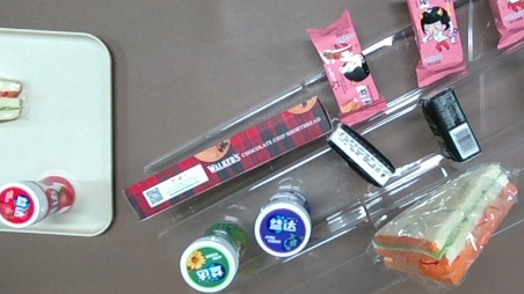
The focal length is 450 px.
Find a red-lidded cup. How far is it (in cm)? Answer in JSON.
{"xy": [22, 203], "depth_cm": 51.7}
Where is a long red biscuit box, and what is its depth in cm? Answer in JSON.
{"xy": [300, 124], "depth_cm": 47.8}
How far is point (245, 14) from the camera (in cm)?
56.6
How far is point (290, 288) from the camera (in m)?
0.595
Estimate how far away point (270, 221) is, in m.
0.435
